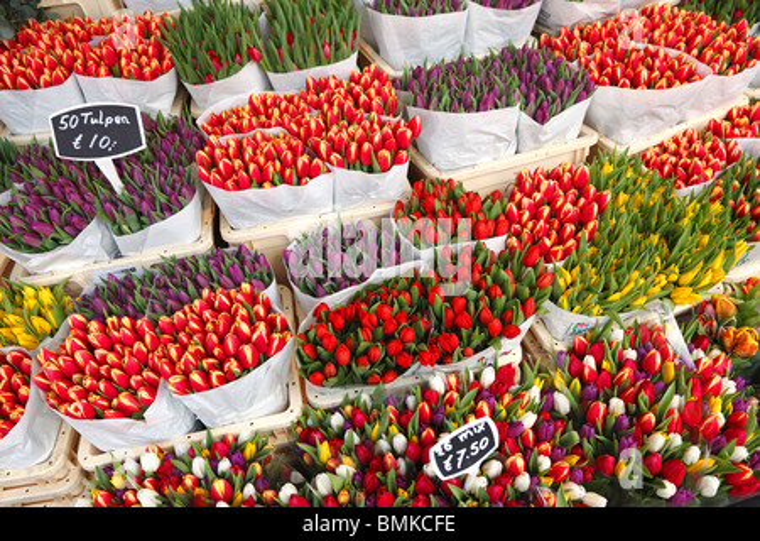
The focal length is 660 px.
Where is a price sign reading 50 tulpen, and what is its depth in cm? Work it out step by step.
Position in the image: (98, 134)
Edges: (51, 131), (144, 139)
Size in the image = sqrt((144 - 51)**2 + (139 - 131)**2) = 93 px
True size ~ 17.1 cm
Depth = focal length * true size / size in the image = 660 * 17.1 / 93 = 121.4 cm
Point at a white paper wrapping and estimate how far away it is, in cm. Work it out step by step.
Position in the image: (137, 430)
Edges: (81, 435), (193, 415)
Size in the image = sqrt((193 - 81)**2 + (435 - 415)**2) = 114 px
True size ~ 18.5 cm
Depth = focal length * true size / size in the image = 660 * 18.5 / 114 = 107.1 cm
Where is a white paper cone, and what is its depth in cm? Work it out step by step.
Position in the image: (466, 136)
Edges: (416, 141), (515, 134)
Size in the image = sqrt((515 - 416)**2 + (141 - 134)**2) = 99 px
True size ~ 21.2 cm
Depth = focal length * true size / size in the image = 660 * 21.2 / 99 = 141.3 cm
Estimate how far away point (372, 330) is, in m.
1.106
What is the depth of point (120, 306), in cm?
120.5
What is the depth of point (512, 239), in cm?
121.5
